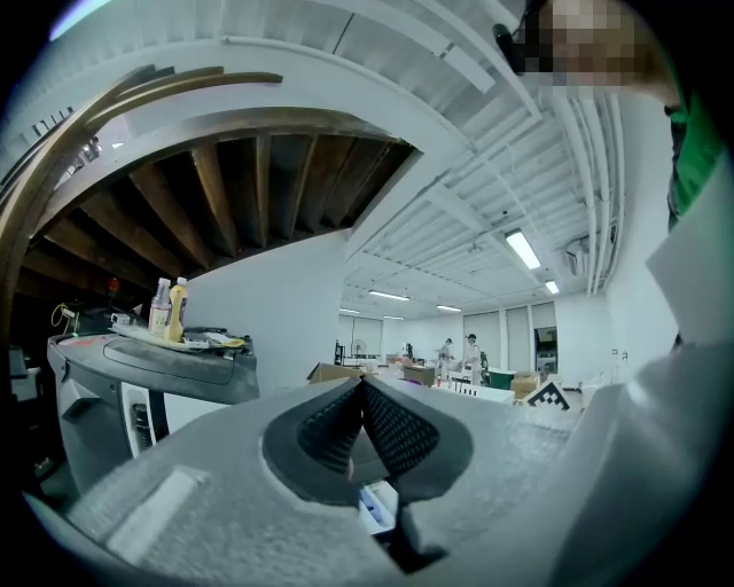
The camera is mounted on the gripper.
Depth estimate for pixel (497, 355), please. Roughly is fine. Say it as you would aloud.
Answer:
Four hundred fifteen centimetres.
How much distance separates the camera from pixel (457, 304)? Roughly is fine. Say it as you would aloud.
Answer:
Four hundred seventy-six centimetres.
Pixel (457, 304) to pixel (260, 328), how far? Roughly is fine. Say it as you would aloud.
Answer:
Four hundred ninety-seven centimetres.
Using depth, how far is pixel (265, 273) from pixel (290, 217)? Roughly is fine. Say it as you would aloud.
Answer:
Sixty-two centimetres.
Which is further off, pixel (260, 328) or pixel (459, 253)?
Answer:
Pixel (459, 253).
